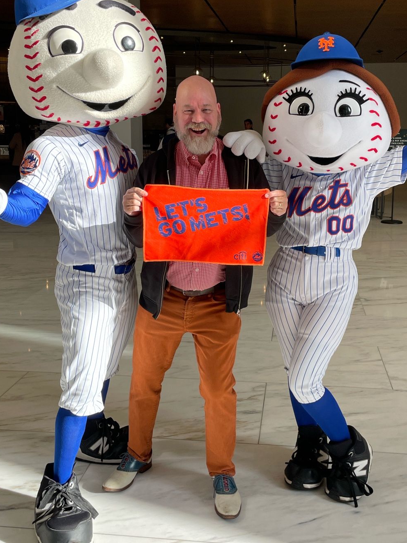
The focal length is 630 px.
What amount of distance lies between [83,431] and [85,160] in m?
1.06

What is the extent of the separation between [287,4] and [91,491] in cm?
916

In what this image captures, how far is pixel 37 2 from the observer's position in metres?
2.38

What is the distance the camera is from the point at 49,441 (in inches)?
127

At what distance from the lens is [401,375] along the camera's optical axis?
3.96 metres

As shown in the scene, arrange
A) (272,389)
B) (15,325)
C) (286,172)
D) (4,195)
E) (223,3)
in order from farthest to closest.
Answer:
1. (223,3)
2. (15,325)
3. (272,389)
4. (286,172)
5. (4,195)

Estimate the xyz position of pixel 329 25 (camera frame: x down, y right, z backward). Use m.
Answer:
(-5.02, 2.58, -12.52)

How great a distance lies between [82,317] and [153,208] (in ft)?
1.70

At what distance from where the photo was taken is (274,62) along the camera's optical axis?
14.7m

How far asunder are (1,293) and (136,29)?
3.90 meters

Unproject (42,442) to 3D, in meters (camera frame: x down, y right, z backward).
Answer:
(0.83, -0.79, -3.20)

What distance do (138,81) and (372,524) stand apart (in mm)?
1969

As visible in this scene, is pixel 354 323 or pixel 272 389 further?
pixel 354 323

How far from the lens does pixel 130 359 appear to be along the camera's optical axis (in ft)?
14.1

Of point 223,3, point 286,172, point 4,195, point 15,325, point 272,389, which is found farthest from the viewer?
point 223,3

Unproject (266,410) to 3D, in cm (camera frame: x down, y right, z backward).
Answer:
(76, 35, -353)

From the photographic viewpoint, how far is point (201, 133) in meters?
2.41

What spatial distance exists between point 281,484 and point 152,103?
1742 mm

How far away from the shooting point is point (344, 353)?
14.2ft

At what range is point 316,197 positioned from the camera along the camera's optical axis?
254 cm

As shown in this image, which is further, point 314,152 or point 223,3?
point 223,3

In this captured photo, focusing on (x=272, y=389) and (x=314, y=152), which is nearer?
(x=314, y=152)

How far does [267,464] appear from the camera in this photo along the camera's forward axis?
3.01 meters
